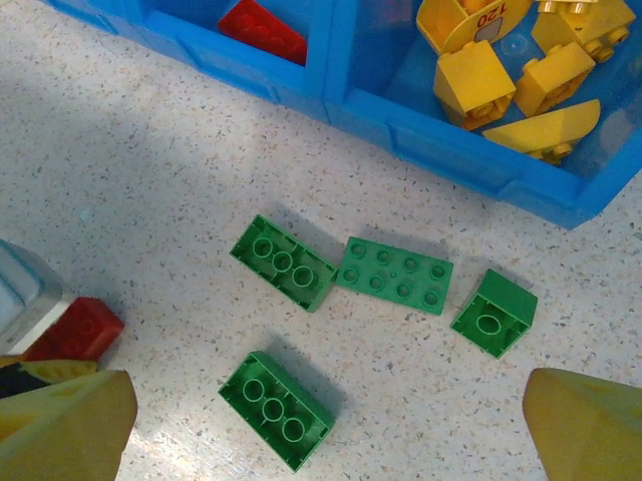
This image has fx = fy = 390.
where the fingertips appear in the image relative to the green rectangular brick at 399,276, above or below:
below
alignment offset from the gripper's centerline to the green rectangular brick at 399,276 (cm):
right 4.3 and down 4.6
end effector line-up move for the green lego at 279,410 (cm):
left 2.7 and down 11.7
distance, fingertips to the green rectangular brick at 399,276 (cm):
14.4
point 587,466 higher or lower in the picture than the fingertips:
lower
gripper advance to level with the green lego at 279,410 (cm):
9.5
